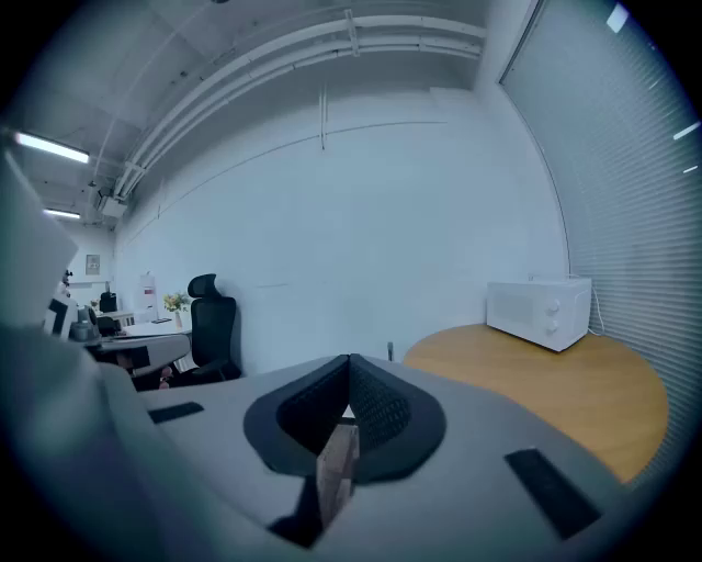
Input: what depth is the dustpan handle seen at (389, 352) at
In centimetres, please.
Output: 88.4
Input: From where this photo was taken, how far away is the spot at (468, 266) in centimetres?
Output: 81.8
Input: The spot at (342, 179) — depth in centimetres?
Output: 90.1
Input: Quick one: depth of the spot at (416, 169) in centimetres?
Output: 84.3
Input: Need depth of the spot at (330, 325) from the camera. In centimetres, please.
Output: 92.9
Input: I need the actual distance from the spot at (342, 179) to the dustpan handle seen at (389, 352), not the on-screen one. In centimetres, please.
Output: 105.0
